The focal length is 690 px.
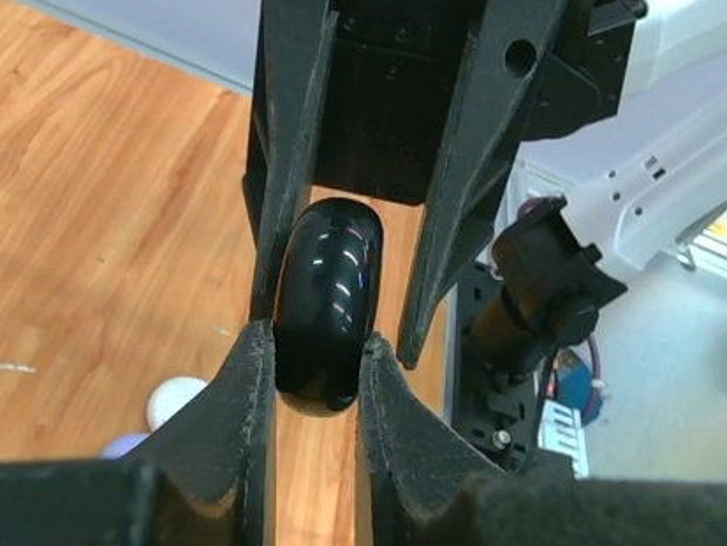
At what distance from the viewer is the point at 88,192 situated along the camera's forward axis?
0.53 m

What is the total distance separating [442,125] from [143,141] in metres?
0.45

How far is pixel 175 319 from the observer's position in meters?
0.49

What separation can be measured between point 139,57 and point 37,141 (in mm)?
171

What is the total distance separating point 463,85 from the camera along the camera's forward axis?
0.17 m

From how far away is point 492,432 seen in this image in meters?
0.53

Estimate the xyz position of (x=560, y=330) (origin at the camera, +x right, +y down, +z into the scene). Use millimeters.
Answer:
(138, 40, 494)

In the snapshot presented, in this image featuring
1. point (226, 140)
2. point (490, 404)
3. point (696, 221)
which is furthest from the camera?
point (226, 140)

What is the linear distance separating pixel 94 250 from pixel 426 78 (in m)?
0.37

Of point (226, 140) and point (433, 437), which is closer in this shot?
point (433, 437)

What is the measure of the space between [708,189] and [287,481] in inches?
17.55

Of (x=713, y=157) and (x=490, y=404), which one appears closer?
(x=713, y=157)

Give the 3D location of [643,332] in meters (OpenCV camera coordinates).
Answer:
(0.280, 0.059, 0.708)

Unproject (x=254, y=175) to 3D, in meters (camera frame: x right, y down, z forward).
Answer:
(-0.035, -0.032, 0.220)

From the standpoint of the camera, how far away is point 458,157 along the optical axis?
0.17m

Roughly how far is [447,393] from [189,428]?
0.48 meters

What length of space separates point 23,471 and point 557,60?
289mm

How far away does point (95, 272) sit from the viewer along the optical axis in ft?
1.61

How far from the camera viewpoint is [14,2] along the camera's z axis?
2.144 ft

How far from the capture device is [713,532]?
0.109 feet

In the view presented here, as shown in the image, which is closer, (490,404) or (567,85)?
(567,85)

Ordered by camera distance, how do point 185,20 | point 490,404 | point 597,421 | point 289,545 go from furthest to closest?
point 185,20 > point 597,421 > point 490,404 > point 289,545

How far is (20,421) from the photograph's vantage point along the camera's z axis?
40.0 centimetres
